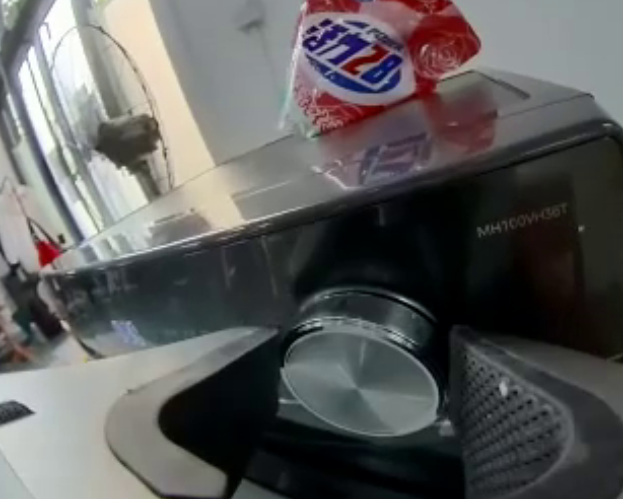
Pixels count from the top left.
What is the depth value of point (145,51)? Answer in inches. The camera is 54.3 inches from point (145,51).
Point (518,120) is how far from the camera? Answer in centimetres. Roughly 9.2 centimetres.
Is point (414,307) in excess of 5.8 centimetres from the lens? Yep
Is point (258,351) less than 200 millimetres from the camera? Yep
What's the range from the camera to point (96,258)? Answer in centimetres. 18.0 centimetres, roughly.
